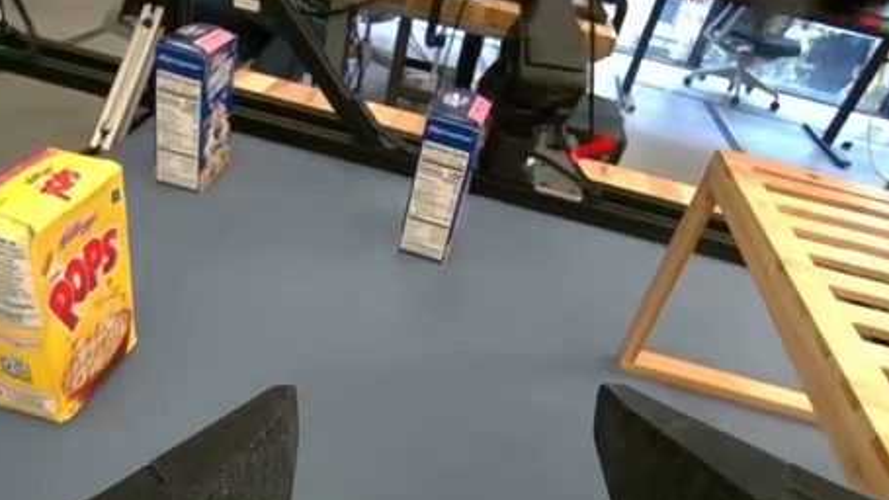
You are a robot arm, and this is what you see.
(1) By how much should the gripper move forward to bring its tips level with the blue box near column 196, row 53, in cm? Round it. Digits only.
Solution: 41
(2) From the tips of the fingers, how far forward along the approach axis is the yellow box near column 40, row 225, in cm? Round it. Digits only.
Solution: 17
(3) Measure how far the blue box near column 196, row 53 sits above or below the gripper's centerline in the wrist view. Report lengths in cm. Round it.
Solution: 7 up
